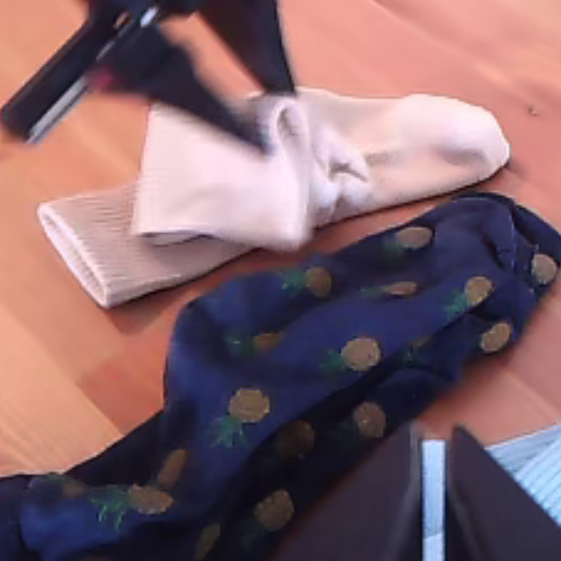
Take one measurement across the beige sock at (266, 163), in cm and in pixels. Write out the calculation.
Physical size ≈ 20.8 cm
Edges: (46, 233), (461, 102)
Size in the image = √((461 - 46)² + (233 - 102)²) = 435 px
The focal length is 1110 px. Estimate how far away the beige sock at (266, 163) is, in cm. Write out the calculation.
Distance from the camera = focal length × physical size / size in the image = 1110 × 20.8 / 435 = 53.1 cm
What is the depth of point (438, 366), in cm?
45.6
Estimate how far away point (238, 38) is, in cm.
46.8
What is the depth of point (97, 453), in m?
0.443
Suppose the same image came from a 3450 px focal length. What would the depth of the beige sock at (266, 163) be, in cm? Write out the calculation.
Distance from the camera = focal length × physical size / size in the image = 3450 × 20.8 / 435 = 165.0 cm
